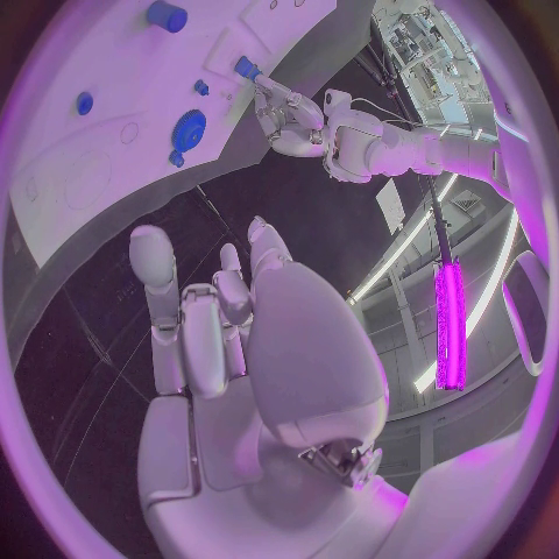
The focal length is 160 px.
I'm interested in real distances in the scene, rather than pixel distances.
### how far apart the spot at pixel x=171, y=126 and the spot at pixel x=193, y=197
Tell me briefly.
Somewhere around 30.6 inches.

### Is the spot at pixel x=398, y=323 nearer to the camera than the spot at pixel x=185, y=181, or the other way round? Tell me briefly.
Should be the spot at pixel x=185, y=181.

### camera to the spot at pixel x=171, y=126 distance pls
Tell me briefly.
Depth: 6.0 inches.

